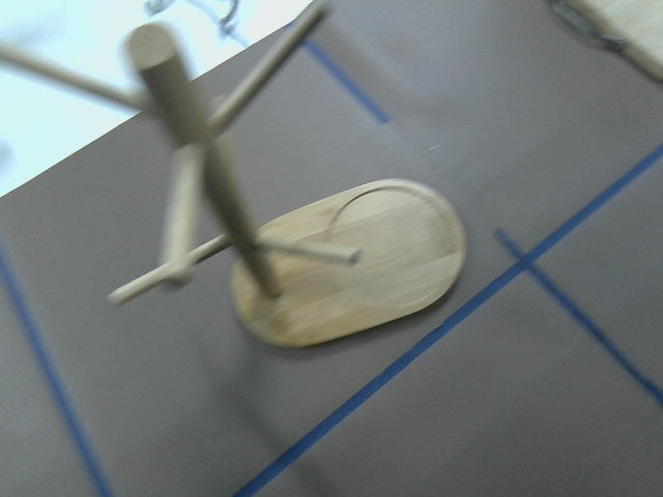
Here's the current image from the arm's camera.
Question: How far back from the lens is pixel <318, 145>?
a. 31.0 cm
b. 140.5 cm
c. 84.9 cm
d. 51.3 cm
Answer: d.

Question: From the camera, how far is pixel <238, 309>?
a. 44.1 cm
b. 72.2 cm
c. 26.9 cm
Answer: a.

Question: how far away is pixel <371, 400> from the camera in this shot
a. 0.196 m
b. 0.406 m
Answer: b.

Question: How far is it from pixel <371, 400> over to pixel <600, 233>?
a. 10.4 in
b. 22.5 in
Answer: a.

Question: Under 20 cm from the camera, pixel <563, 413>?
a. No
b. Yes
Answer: a.

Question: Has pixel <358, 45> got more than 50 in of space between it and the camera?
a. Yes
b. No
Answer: b.

